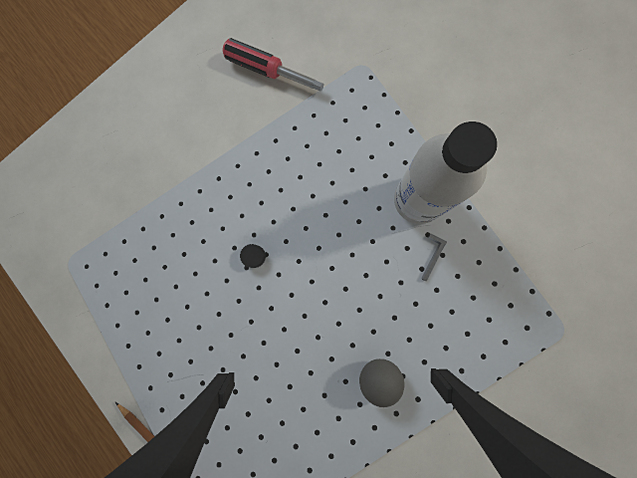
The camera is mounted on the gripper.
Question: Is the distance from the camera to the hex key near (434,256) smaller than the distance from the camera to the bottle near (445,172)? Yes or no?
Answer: No

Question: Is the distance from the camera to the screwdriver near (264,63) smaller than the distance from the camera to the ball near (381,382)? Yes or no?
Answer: No

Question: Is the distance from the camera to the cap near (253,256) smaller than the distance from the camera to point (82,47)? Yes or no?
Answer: Yes

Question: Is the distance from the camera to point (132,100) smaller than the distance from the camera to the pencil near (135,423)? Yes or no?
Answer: No

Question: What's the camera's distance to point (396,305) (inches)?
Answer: 13.2 inches

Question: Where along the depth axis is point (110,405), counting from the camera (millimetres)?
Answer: 350 millimetres

